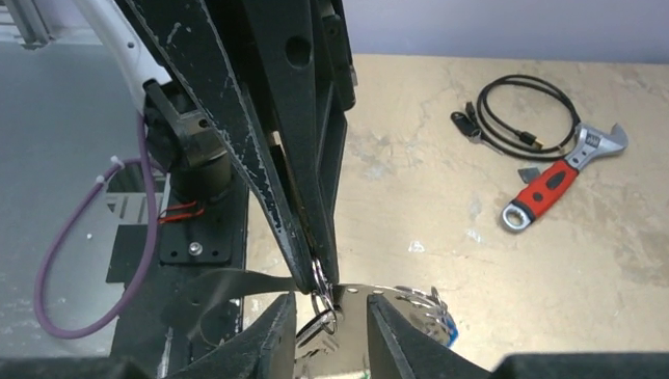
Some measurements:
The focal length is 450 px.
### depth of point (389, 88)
Roughly 641 mm

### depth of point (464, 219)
Roughly 511 mm

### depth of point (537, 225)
Roughly 513 mm

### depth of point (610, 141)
Roughly 585 mm

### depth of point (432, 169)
Roughly 553 mm

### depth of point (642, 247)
Roughly 506 mm

